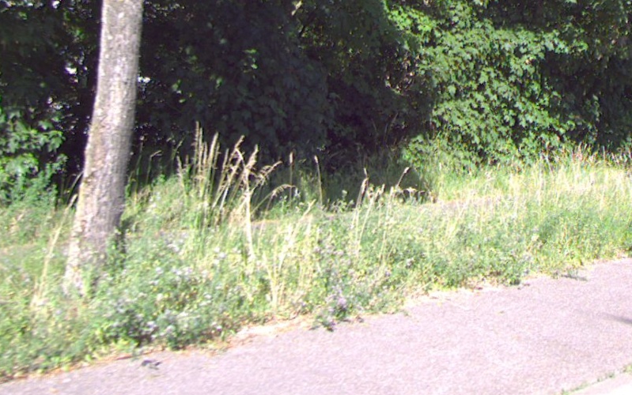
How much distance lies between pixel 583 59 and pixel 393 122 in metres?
5.12

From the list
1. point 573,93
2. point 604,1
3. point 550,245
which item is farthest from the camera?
point 573,93

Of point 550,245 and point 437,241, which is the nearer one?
point 550,245

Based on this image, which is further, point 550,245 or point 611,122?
point 611,122

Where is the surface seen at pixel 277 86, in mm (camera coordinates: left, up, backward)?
(548, 1531, -11172)

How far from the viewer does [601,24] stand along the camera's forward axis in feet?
59.7

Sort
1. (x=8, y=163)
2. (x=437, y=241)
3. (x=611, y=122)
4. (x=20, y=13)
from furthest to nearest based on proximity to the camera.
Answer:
(x=611, y=122) → (x=20, y=13) → (x=8, y=163) → (x=437, y=241)

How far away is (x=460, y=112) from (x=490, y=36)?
6.82 ft

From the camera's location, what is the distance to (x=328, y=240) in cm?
702

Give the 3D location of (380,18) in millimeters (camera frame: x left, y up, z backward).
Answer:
(-1036, 2746, -12314)

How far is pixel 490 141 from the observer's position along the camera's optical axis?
15115 mm

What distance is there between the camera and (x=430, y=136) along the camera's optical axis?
14.5 metres

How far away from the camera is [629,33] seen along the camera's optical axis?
16770 mm

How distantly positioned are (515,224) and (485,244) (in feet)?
4.54

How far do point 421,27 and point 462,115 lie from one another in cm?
240

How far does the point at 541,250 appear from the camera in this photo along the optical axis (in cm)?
749

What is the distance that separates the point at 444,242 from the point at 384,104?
7.51m

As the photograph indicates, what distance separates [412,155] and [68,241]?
971 cm

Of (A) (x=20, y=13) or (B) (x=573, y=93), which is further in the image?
(B) (x=573, y=93)

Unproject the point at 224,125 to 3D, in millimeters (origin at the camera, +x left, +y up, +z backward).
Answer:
(1323, 1021, -11384)

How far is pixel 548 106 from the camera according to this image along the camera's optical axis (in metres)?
16.9

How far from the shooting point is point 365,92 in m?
14.8

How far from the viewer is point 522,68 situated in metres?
15.4
